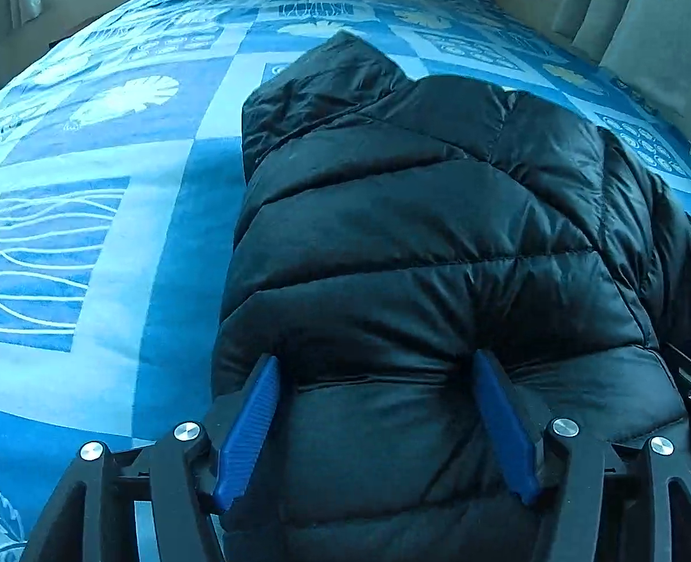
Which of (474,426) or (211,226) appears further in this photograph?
(211,226)

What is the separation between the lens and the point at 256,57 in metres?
0.37

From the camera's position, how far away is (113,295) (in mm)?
170

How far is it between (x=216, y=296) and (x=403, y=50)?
439mm

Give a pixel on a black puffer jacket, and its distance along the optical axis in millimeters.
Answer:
(431, 242), 107 millimeters

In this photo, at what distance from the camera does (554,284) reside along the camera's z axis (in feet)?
0.33

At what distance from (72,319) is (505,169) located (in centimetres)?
22.5

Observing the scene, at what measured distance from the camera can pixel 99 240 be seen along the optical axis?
0.620ft

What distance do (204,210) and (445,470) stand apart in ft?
0.65

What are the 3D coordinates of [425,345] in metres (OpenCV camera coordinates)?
(0.024, 0.019, 0.103)

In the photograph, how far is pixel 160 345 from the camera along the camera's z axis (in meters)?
0.16

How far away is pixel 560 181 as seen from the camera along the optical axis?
4.29 inches

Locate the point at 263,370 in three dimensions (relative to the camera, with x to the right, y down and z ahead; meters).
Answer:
(-0.024, 0.026, 0.099)

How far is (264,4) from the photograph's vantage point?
59.6cm

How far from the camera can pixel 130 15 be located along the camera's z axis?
0.61 metres

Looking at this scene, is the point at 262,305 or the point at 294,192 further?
the point at 294,192

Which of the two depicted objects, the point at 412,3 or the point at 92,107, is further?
the point at 412,3
